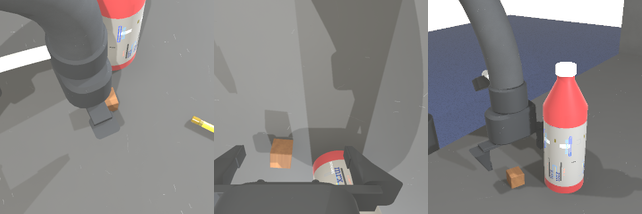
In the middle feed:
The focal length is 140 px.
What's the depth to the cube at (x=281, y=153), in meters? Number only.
0.147
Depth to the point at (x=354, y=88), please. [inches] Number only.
5.7
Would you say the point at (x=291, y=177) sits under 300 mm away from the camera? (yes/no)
Yes.
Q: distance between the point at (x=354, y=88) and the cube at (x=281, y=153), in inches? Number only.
4.1
